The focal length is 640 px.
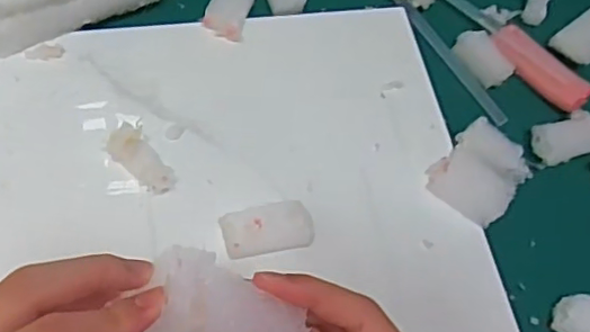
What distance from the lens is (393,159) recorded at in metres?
0.458

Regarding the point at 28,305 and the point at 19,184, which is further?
the point at 19,184

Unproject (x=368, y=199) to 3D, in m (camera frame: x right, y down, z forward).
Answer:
(0.044, 0.022, 0.437)

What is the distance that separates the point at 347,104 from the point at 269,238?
0.123 meters

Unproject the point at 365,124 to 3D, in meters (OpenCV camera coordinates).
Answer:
(0.044, -0.028, 0.466)

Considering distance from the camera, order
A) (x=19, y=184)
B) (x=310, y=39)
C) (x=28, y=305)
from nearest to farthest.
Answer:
1. (x=28, y=305)
2. (x=19, y=184)
3. (x=310, y=39)

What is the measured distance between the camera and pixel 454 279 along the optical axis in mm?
424

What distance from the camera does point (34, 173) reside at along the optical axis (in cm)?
39.1

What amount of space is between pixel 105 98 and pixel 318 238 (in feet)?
0.558

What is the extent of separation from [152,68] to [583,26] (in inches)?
12.34

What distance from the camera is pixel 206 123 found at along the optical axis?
44.1 cm

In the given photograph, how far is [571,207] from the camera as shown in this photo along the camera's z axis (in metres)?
0.477

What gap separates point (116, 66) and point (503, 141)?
25.9cm

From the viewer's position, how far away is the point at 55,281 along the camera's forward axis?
0.221 metres

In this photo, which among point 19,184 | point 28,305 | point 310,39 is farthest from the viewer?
point 310,39

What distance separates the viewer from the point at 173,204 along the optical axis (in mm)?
401

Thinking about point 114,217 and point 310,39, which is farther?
point 310,39

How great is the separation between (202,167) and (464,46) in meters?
0.219

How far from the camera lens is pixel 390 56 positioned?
0.491 metres

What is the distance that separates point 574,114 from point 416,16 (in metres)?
0.126

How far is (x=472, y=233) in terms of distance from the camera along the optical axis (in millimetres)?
439

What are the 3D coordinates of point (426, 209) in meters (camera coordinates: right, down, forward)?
(0.079, 0.029, 0.442)

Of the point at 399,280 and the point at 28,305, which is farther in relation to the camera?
the point at 399,280
